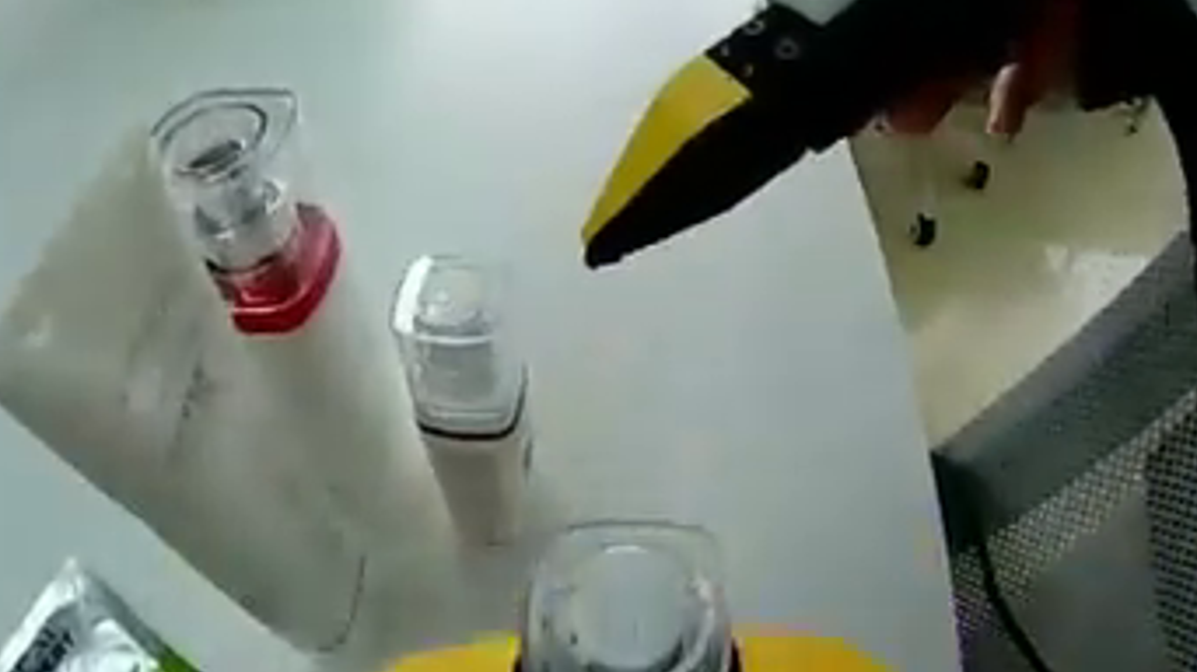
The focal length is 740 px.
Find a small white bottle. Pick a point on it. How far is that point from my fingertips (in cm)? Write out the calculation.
Where the fingertips would meet: at (562, 582), depth ≈ 12.4 cm
Small white bottle: at (467, 369), depth ≈ 18.2 cm
Ahead = object depth - fingertip depth = 18.2 - 12.4 = 5.8 cm
Right of the fingertips ≈ -2.5 cm
Down from the fingertips ≈ -3.3 cm
Straight-line distance = √(ahead² + right² + down²) = √(5.8² + (-2.5)² + (-3.3)²) = 7.1 cm
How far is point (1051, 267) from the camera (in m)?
1.491
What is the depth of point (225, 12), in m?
0.589
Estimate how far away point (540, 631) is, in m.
0.093
